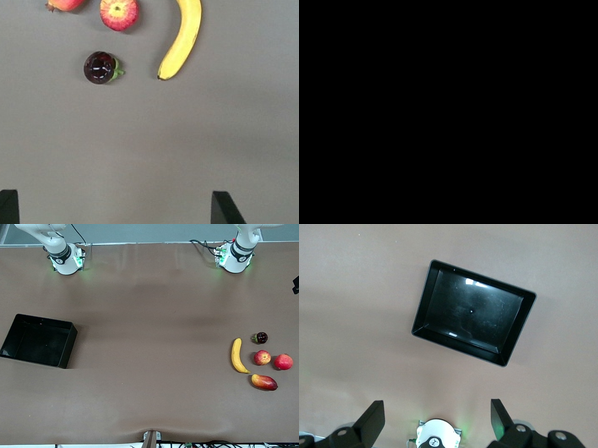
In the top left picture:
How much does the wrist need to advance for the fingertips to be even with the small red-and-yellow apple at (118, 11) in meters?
Around 0.419 metres to go.
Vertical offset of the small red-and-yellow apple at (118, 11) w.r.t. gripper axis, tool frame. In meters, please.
Just 0.153 metres up.
